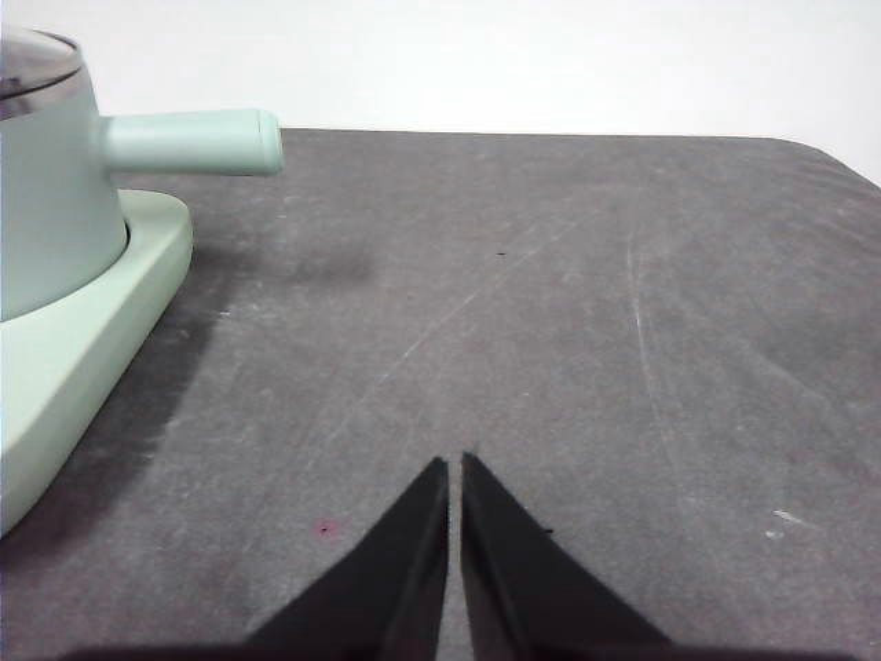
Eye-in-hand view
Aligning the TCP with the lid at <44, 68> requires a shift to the left.
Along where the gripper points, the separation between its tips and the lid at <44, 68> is 6.9 inches.
